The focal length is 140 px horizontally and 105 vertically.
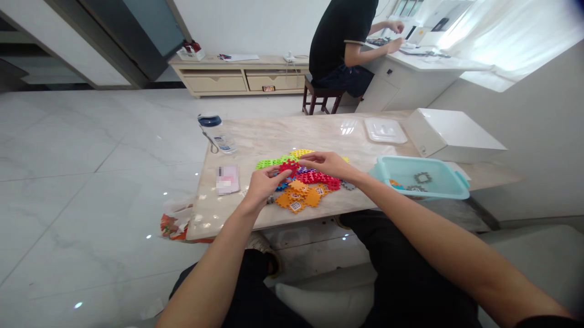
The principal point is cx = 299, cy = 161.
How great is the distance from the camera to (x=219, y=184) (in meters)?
0.51

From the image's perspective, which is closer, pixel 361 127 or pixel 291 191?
pixel 291 191

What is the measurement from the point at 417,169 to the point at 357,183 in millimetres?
465

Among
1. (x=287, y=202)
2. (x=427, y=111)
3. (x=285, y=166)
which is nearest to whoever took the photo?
(x=285, y=166)

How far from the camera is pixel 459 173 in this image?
48.1 cm

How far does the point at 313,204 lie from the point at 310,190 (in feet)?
0.20

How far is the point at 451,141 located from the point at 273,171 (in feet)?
2.33

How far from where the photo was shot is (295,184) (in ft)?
1.65

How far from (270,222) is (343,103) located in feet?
5.25

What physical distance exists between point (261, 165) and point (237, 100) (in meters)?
1.55

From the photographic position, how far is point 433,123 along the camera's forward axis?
646 millimetres

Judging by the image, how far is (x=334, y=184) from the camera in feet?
1.72

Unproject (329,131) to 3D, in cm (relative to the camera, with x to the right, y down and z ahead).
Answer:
(16.0, -20.9, 76.2)

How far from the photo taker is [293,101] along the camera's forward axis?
66.23 inches

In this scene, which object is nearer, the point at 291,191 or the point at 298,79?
the point at 291,191

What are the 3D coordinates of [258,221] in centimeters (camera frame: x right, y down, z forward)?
(-12.3, 24.1, 43.7)

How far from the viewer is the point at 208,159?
23.11 inches

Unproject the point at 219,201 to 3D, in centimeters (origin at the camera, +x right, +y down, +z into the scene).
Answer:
(-25.9, 17.2, 46.8)

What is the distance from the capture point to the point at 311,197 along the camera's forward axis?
1.604 ft

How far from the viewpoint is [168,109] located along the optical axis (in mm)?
1542

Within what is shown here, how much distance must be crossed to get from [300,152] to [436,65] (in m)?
1.00

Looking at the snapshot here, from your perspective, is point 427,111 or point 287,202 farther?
point 427,111

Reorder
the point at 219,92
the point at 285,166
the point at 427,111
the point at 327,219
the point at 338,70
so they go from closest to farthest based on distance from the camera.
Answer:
the point at 285,166
the point at 427,111
the point at 327,219
the point at 338,70
the point at 219,92
